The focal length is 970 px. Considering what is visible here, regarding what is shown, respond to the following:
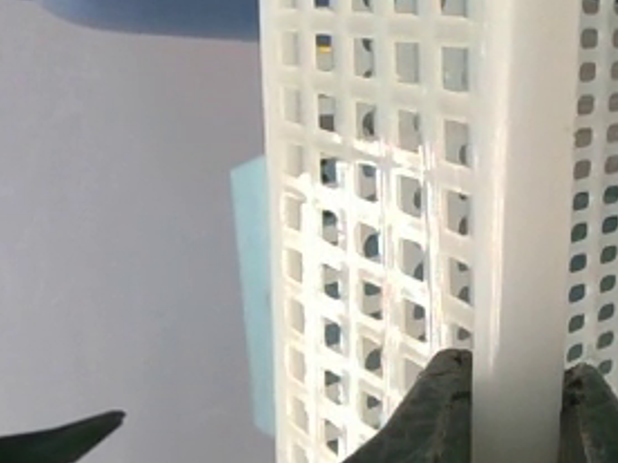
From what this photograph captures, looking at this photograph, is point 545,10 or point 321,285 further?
point 321,285

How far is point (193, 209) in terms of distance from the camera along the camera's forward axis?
110.9cm

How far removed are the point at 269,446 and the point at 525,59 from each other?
3.504ft

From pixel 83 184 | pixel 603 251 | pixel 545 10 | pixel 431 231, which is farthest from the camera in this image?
pixel 83 184

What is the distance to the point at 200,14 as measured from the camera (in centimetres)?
62.0

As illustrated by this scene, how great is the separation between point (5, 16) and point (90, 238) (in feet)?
0.758

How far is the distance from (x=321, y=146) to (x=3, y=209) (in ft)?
3.041

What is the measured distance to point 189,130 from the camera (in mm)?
1104

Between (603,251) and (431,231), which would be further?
(603,251)

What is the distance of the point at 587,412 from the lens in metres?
0.110

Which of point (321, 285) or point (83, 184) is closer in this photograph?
point (321, 285)

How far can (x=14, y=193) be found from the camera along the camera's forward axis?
1.058m

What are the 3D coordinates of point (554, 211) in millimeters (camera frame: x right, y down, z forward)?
(30, -3, 116)

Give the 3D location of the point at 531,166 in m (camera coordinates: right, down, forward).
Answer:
(0.027, -0.008, 0.115)

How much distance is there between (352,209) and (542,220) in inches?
2.22

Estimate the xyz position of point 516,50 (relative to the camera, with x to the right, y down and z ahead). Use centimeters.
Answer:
(2.4, -2.1, 11.2)

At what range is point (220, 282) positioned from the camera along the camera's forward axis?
3.678 feet

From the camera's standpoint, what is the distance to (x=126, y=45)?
3.547 feet

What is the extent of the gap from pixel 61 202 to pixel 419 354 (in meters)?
0.954

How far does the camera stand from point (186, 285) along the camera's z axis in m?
1.110

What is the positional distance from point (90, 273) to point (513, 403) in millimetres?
995

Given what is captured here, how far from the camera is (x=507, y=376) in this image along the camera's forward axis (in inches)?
4.61

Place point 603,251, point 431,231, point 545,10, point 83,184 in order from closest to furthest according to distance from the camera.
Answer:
point 545,10, point 431,231, point 603,251, point 83,184
